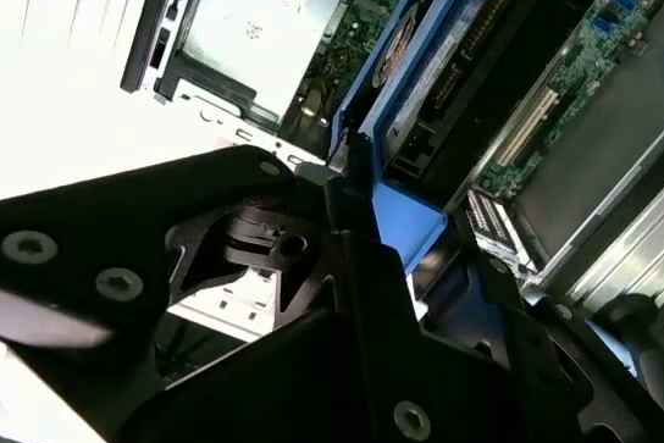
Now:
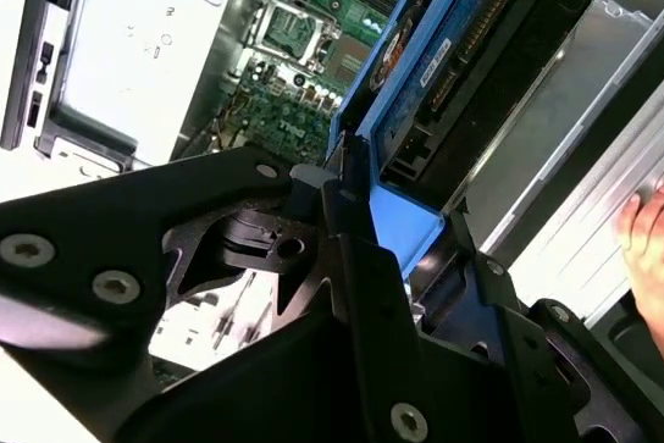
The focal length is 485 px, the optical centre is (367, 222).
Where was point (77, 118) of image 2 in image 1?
[200, 61]
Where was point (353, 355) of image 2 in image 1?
on the gripper
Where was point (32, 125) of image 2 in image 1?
[155, 65]
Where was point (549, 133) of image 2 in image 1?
out of view
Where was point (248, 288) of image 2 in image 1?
hidden
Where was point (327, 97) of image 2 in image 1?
hidden
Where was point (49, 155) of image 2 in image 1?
[170, 98]
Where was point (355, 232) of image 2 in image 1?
on the gripper
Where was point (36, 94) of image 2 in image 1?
[163, 32]
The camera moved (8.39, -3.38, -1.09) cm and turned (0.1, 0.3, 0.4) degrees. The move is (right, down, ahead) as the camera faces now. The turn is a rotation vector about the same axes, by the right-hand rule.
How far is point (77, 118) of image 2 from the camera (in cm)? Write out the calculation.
Match in image 1: (200, 61)
Lens distortion: small
With the camera's turn undone = (200, 61) rotated by (-0.1, -0.3, -0.4) degrees = (196, 63)
Shift in x = 196 - 77 = 119 px
Pixels from centre = 196 - 367 = -171 px
Depth = (focal length * move right - pixels from centre * move ahead) / shift = (485 * 8.39 - (-171) * (-1.09)) / 119 = (4069.15 - 186.39) / 119 = 3882.76 / 119 = 32.6 cm
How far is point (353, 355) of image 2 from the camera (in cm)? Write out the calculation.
Match in image 1: it moves with the camera, so can't triangulate
Depth ≈ 7.3 cm
